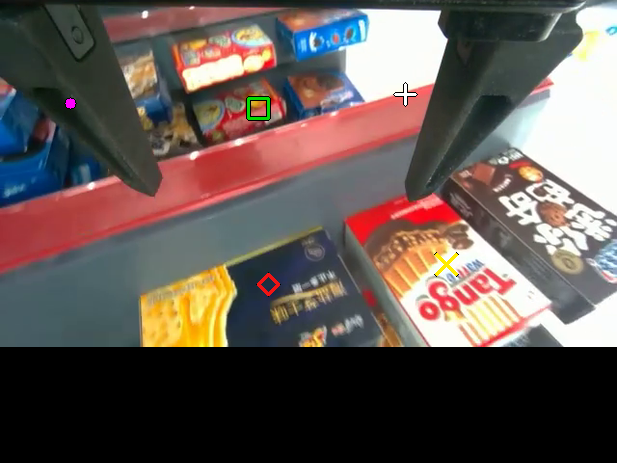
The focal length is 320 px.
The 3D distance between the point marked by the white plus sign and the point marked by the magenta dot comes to 25 cm.
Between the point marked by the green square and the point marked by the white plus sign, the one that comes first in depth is the point marked by the white plus sign.
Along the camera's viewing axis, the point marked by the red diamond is 25 cm out.
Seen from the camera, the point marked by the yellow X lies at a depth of 25 cm.
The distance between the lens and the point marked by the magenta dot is 8 cm.
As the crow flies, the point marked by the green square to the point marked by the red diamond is 38 cm.
